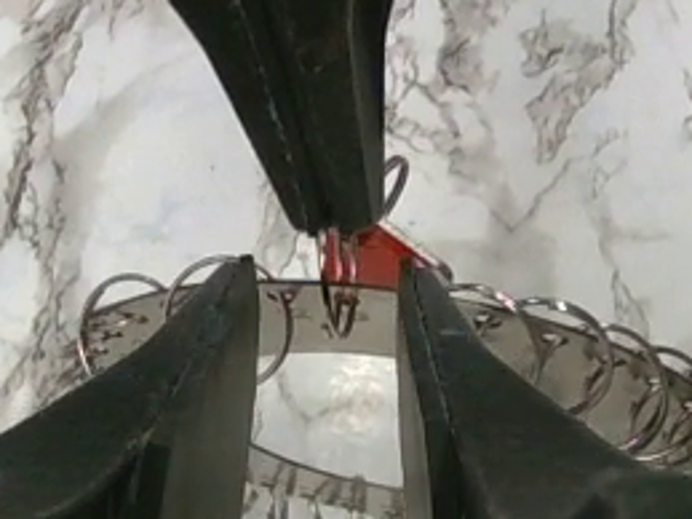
The point at [255, 1] vs the point at [60, 442], which is nearer the lens? Reply in plain English. The point at [60, 442].
What's the depth to the point at [257, 1] (centimetres)? Reply in plain English. The depth is 12.3 centimetres.
So is the point at [158, 228] further from the camera than 20 centimetres, would you say? True or false? true
Depth to the point at [249, 169], please. (in centimetres) Reply in plain English. Estimated at 40.0 centimetres.
Any idea how far the point at [255, 1] is from the point at [597, 284] (centimetres)? Reply in plain English. About 26.7 centimetres apart.
Kindly provide the distance between the point at [249, 169] and the point at [36, 169]. (in centimetres) Reply in plain English. Around 8.3 centimetres, point to point.
How far off is the point at [36, 169] from whoever took this picture (centimetres)? Reply in plain English. The depth is 40.6 centimetres.
how far between the point at [60, 442] and the point at [257, 1]
(in centimetres) Reply in plain English. ~5.9 centimetres
